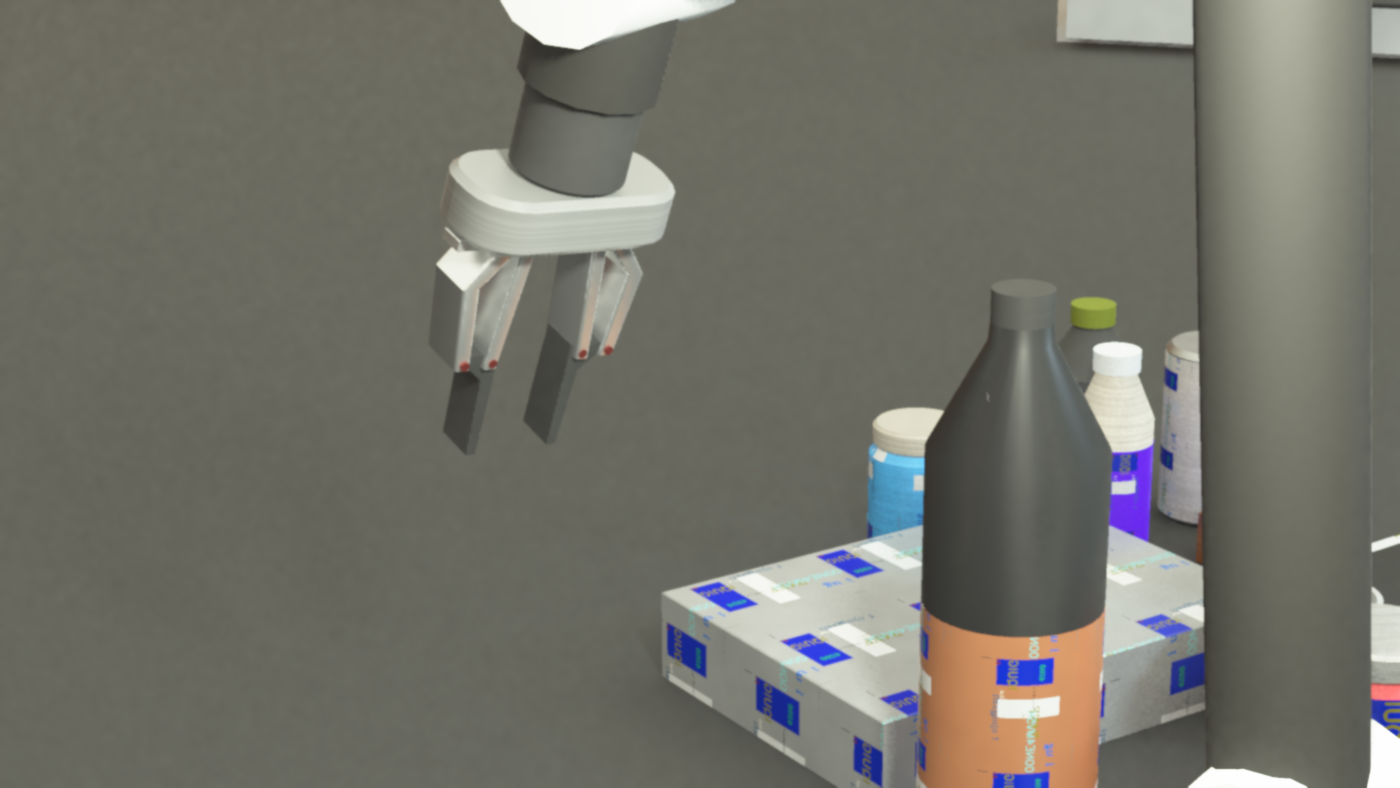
(1) If I'm looking through this camera, how far away is the spot at pixel 525,306? [m]
Solution: 2.30 metres
(2) If I'm looking through this camera, how far away is the bottle at 1014,564? [m]
Solution: 1.22 metres
(3) If I'm looking through this camera, how far away is the spot at pixel 1080,739? [m]
Solution: 1.27 metres
